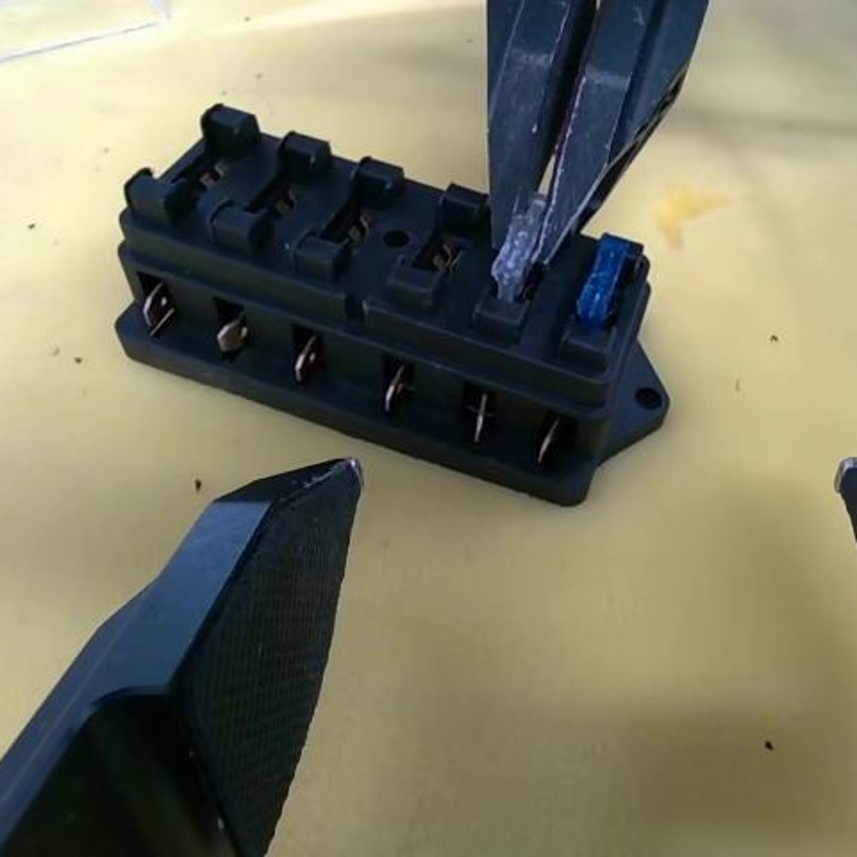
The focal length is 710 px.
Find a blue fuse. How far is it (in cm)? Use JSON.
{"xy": [597, 293], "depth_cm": 10.8}
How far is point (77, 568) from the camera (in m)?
0.110
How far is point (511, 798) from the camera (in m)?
0.097
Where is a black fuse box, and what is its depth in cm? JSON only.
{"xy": [315, 284], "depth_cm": 11.5}
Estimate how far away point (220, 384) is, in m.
0.132
